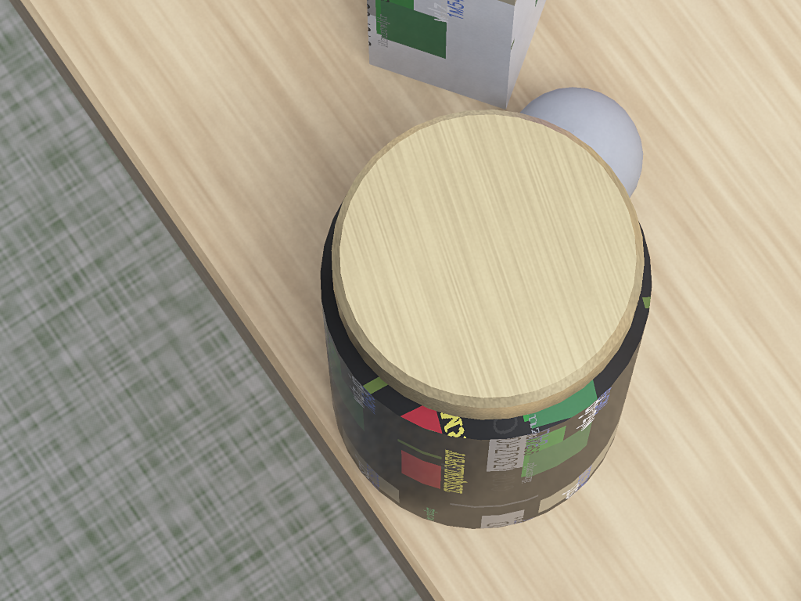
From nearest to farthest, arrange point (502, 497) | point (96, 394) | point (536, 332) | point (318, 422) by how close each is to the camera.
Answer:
point (536, 332) < point (502, 497) < point (318, 422) < point (96, 394)

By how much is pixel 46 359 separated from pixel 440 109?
82.1cm

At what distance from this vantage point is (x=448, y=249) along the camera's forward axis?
0.70 m

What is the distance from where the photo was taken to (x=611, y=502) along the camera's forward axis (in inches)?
31.93

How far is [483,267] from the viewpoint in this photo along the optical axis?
2.286 feet

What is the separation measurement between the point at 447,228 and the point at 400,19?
122 millimetres

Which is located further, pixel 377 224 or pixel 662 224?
pixel 662 224

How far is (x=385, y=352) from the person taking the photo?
2.267 feet

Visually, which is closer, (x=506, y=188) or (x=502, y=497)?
(x=506, y=188)

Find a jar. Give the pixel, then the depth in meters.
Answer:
[483,316], 0.693 meters

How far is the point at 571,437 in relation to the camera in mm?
730

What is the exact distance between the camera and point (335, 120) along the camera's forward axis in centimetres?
84.3

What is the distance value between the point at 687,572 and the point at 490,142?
16.0 cm

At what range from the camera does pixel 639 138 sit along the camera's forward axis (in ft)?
2.67

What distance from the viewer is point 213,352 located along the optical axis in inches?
64.33

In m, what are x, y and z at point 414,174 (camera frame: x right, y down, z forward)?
(0.003, -0.030, 0.704)

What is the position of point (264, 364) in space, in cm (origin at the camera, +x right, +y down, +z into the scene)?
(-3.9, 1.8, 84.0)

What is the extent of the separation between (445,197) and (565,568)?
147mm
